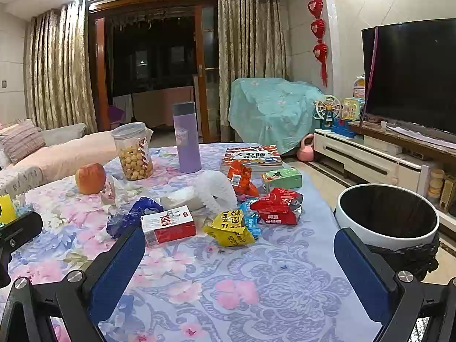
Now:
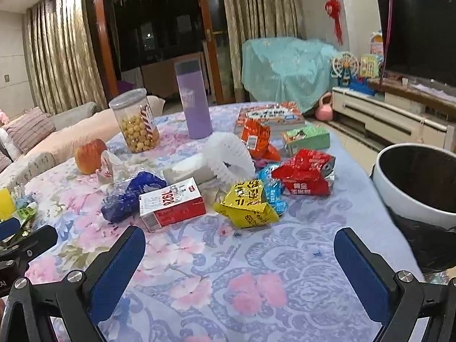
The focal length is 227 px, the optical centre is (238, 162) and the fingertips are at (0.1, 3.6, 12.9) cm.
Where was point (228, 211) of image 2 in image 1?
[215, 233]
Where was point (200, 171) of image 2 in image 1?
[191, 201]
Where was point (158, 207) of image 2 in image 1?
[157, 227]
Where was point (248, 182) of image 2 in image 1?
[231, 211]
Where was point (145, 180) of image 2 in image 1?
[146, 204]
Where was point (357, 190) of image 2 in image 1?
[320, 221]
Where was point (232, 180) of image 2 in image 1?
[218, 210]
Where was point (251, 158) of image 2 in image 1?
[234, 193]
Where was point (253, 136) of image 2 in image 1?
[237, 175]
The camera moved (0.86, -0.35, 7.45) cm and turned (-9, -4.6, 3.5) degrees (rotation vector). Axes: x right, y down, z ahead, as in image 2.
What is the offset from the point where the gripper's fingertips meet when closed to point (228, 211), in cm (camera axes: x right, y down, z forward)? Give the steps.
In image 1: (215, 233)
Lens distortion: too large to triangulate
Estimated depth: about 24.6 cm
Right of the camera = (x - centre x) * depth / focal length = (228 - 238) * 24.6 / 227 = -1.1 cm
Down from the camera = (y - centre y) * depth / focal length = (211 - 162) * 24.6 / 227 = 5.3 cm
From the fingertips = (right, down, depth) - fingertips = (-1.1, 5.3, 24.6) - (0.1, 3.6, 12.9) = (-1.2, 1.7, 11.7) cm
Between the fingers? no
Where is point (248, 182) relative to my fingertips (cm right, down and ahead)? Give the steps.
In image 1: (231, 211)
Lens distortion: small
Without the rotation = (231, 211) rotated by (9, 4.6, -3.5) degrees = (251, 174)
Disparity in y = 174 - 182 = -8 px, too small to triangulate
Estimated depth: about 26.0 cm
Right of the camera = (x - centre x) * depth / focal length = (248 - 238) * 26.0 / 227 = 1.1 cm
Down from the camera = (y - centre y) * depth / focal length = (182 - 162) * 26.0 / 227 = 2.3 cm
From the fingertips = (right, down, depth) - fingertips = (1.1, 2.3, 26.0) - (0.1, 3.6, 12.9) = (1.0, -1.3, 13.1) cm
Between the fingers? no
